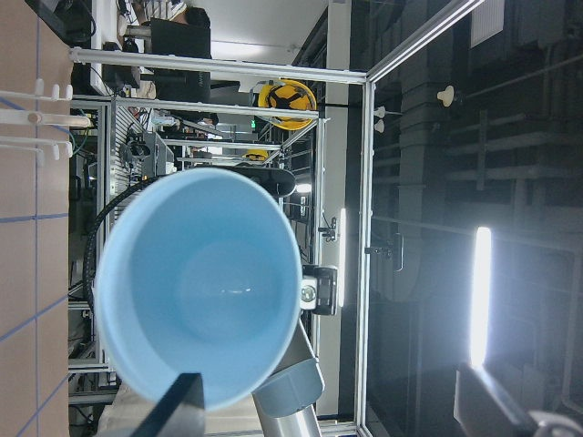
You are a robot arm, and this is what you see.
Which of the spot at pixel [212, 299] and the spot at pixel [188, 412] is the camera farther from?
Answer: The spot at pixel [212, 299].
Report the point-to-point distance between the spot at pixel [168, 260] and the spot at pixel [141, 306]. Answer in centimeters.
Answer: 2.7 cm.
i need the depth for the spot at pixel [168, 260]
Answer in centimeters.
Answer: 22.1 cm.
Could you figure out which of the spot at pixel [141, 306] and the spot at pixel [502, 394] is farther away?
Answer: The spot at pixel [141, 306].
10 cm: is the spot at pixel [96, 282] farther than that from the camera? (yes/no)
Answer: Yes.
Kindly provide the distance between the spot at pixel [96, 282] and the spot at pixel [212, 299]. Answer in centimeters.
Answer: 7.0 cm.
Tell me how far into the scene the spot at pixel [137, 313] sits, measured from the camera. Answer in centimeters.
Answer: 20.3 cm.
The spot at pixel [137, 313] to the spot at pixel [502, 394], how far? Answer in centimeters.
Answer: 15.7 cm.
